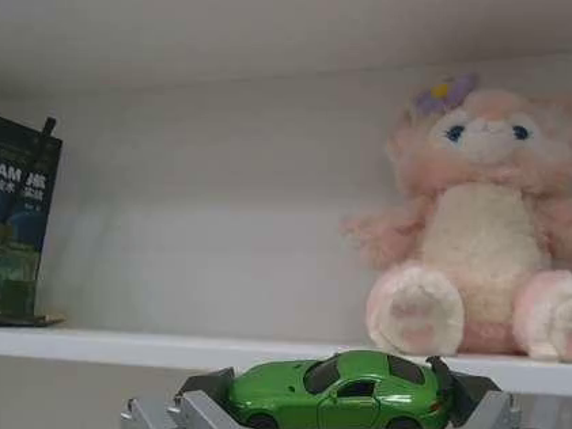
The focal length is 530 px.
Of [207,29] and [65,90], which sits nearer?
[207,29]

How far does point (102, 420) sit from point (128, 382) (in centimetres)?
6.1

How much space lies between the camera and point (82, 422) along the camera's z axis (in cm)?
67.0

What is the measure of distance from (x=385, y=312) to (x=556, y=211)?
203 millimetres

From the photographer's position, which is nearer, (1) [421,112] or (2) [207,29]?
(1) [421,112]

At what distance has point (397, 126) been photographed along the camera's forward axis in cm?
55.3

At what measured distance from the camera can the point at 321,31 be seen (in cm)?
57.2

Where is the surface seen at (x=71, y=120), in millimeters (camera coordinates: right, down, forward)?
(-300, -131, 771)

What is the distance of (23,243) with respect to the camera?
2.359 ft

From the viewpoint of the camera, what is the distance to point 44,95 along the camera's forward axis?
2.585 feet

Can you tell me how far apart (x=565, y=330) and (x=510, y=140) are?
0.190m

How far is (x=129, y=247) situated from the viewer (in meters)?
0.702

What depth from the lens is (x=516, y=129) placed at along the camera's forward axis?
0.474 m

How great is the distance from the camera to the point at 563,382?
1.018ft

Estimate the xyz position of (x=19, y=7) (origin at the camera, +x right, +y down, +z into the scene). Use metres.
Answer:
(-0.266, -0.207, 0.563)

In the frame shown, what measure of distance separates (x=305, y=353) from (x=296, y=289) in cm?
25.2

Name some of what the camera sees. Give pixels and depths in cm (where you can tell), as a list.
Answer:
- pink plush bear (488,224): 44.1 cm
- tiny green toy car (338,395)

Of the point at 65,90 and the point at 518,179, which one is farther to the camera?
the point at 65,90
